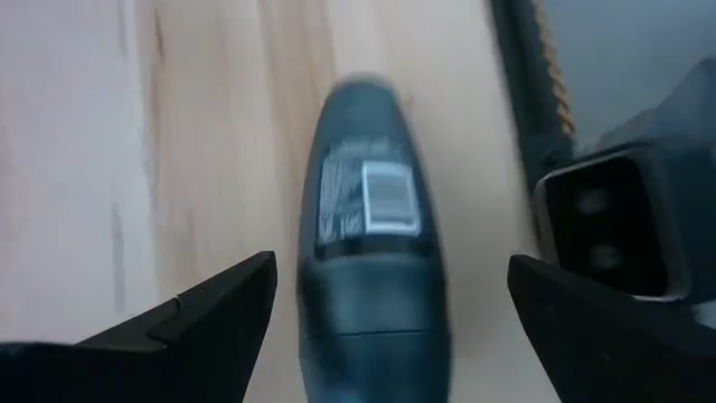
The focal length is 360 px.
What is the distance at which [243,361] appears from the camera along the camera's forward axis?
8.5cm

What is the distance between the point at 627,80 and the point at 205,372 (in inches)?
6.67

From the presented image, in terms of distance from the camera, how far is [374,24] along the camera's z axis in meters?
0.135

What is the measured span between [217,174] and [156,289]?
4.0 centimetres

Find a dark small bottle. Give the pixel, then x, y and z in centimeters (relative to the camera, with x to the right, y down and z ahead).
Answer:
(369, 234), at (0.2, 0.7, 8.3)

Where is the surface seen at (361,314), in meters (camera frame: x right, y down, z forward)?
(0.000, 0.024, 0.079)

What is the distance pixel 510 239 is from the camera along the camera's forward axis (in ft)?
0.426

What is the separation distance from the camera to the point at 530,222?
0.132 metres

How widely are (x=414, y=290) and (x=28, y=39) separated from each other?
14.1cm

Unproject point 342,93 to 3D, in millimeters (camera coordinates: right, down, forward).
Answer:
(-5, -33, 105)

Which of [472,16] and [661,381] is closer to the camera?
[661,381]

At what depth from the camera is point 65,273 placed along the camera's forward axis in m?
0.106

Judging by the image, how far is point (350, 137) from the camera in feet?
0.317

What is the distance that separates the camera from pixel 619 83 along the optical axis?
13.8cm

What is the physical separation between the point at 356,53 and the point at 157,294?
104 millimetres

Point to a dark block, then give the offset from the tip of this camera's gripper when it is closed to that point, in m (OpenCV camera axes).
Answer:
(615, 224), offset (0.068, -0.013, 0.000)

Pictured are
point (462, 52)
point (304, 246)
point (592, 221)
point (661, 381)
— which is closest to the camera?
point (661, 381)

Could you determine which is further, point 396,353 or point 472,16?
point 472,16

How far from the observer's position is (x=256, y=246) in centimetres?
11.6
